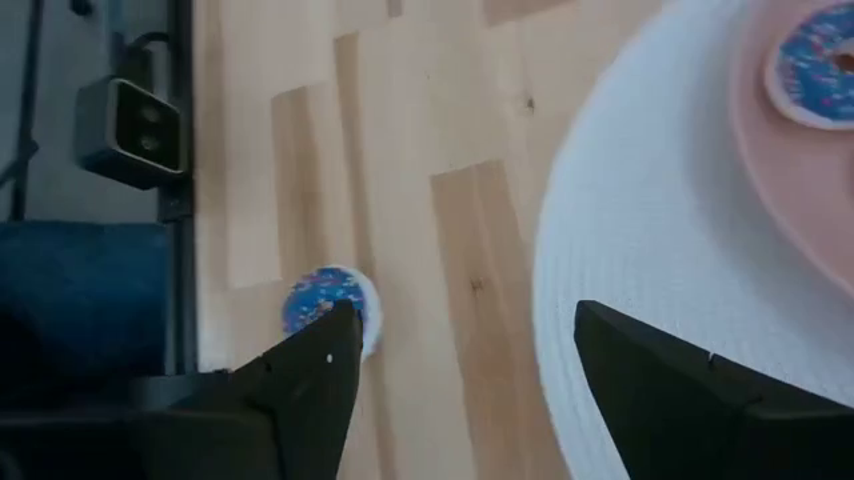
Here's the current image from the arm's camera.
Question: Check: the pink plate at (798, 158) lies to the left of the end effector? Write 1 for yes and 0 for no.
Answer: 0

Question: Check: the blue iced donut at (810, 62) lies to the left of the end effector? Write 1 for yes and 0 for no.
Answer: 0

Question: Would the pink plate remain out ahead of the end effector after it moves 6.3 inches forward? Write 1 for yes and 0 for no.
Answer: 0

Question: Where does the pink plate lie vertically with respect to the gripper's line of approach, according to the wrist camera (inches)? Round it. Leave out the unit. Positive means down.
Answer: -1

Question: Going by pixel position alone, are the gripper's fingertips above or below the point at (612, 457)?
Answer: above

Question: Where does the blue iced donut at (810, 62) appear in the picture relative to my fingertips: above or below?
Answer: above

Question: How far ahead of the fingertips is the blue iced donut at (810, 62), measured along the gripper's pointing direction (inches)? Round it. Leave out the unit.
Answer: 3

